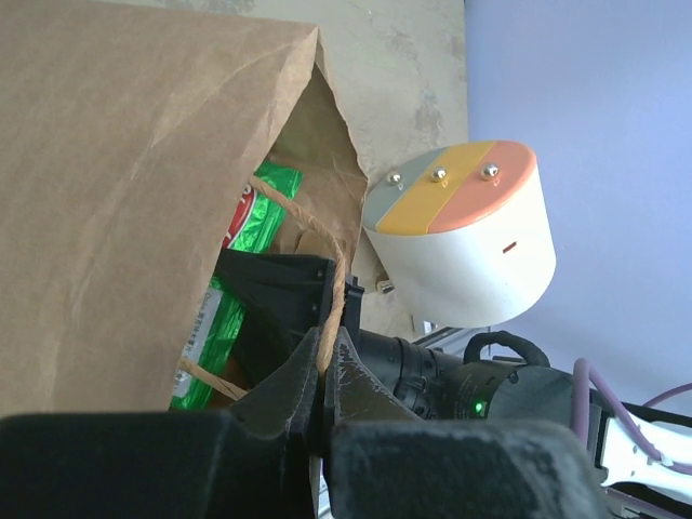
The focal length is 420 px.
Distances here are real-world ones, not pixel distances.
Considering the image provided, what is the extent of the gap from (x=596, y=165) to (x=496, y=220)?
0.42 metres

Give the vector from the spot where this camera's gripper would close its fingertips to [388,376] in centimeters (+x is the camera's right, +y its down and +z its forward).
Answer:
(3.1, 4.4, 10.8)

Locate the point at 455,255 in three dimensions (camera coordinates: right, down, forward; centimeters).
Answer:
(12.5, -0.9, 50.3)

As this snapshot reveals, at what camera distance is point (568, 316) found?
2.741ft

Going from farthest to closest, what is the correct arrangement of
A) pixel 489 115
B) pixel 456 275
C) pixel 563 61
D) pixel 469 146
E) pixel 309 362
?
pixel 489 115, pixel 563 61, pixel 469 146, pixel 456 275, pixel 309 362

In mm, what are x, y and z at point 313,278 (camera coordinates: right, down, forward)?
(-23, 9, 256)

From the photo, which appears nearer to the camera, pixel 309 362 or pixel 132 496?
pixel 132 496

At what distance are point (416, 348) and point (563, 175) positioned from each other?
677mm

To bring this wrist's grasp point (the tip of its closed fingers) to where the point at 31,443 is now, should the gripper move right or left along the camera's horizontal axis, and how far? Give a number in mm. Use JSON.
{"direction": "left", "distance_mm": 16}

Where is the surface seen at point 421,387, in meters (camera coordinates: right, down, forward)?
(0.043, 0.076, 0.258)

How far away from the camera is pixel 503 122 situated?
866 mm

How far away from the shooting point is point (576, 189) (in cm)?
78.7

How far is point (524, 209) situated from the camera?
501mm

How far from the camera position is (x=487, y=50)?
870 mm

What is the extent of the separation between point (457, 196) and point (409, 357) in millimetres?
309

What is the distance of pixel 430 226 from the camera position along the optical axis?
0.50 metres

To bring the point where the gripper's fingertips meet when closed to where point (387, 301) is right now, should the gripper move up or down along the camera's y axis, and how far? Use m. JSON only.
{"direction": "down", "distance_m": 0.040}

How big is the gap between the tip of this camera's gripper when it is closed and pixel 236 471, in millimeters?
109

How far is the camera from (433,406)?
257 millimetres

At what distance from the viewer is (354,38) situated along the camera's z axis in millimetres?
633

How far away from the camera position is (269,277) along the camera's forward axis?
252 mm

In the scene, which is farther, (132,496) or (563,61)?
(563,61)

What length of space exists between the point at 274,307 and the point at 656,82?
2.530 ft

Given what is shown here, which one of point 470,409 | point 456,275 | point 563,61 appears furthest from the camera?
point 563,61

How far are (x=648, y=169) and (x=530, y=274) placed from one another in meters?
0.37

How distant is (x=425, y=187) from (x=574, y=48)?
0.46 metres

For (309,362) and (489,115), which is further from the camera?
(489,115)
